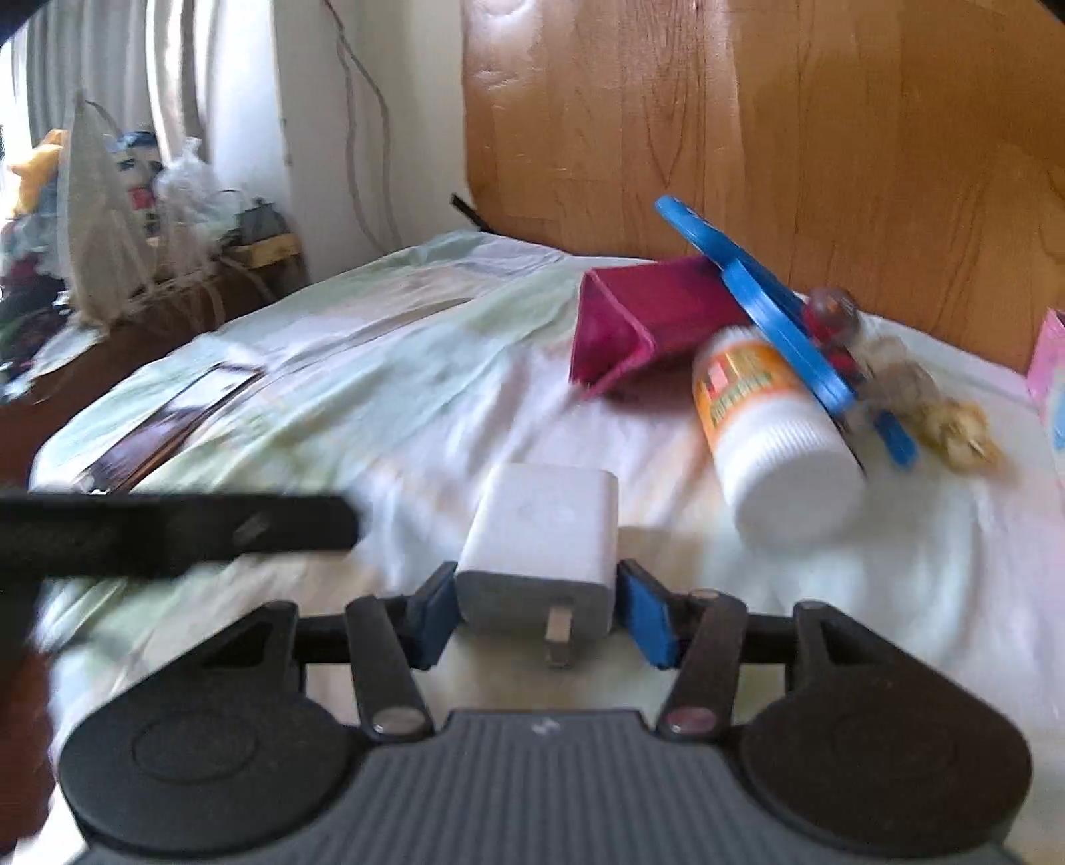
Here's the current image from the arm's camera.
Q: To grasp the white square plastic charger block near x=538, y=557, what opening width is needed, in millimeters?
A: approximately 39 millimeters
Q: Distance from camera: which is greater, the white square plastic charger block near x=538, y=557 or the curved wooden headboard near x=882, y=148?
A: the curved wooden headboard
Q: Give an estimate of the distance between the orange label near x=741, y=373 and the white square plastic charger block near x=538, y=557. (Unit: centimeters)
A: approximately 12.0 centimeters
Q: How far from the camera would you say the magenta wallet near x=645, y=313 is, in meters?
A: approximately 0.212 meters
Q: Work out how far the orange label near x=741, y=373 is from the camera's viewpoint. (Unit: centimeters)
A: approximately 18.8 centimeters
